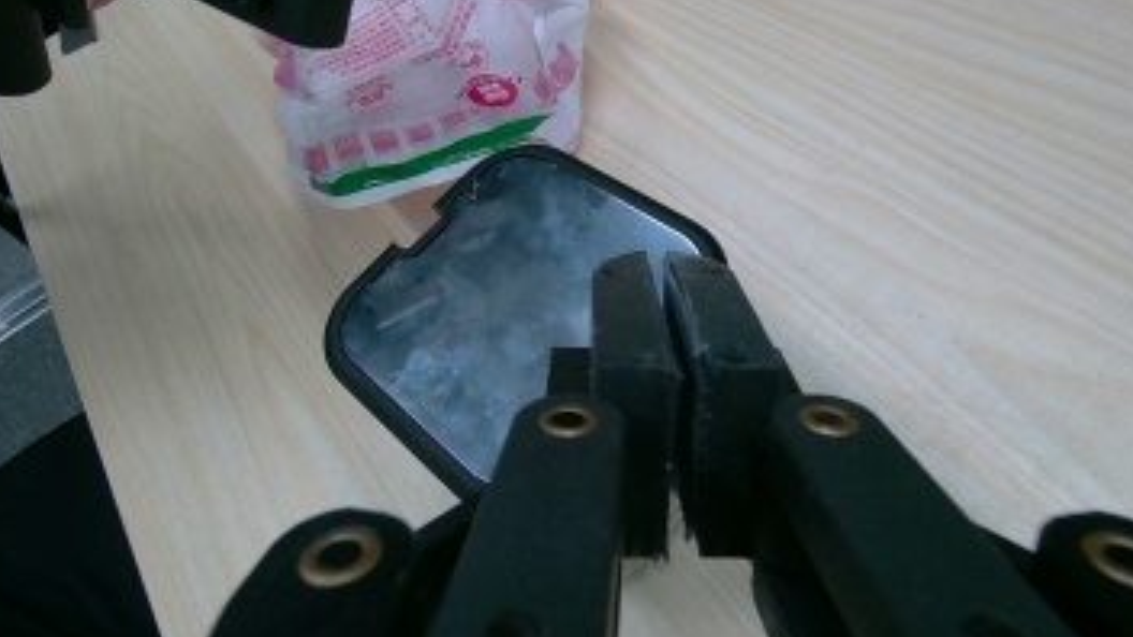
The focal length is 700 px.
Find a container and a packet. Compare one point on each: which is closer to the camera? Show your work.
Container: pixel (461, 316), depth ≈ 14.3 cm
Packet: pixel (429, 59), depth ≈ 29.6 cm
Compare the depths: 14.3 < 29.6
Answer: container
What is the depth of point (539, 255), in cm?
14.7
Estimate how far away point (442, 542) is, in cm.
6.3
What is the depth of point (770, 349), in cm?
8.0
